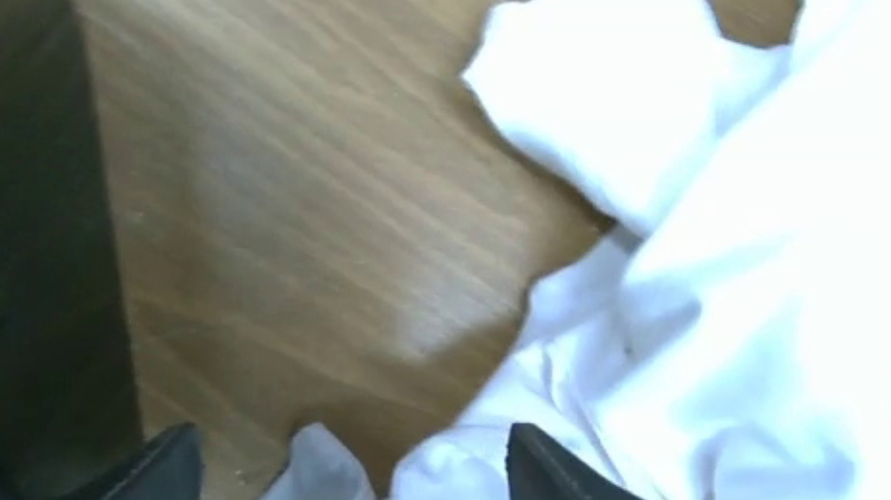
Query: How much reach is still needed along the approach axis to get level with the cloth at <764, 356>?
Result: 33 mm
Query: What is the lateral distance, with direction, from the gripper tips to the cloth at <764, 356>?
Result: right 99 mm
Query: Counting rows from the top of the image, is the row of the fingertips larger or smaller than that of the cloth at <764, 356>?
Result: larger
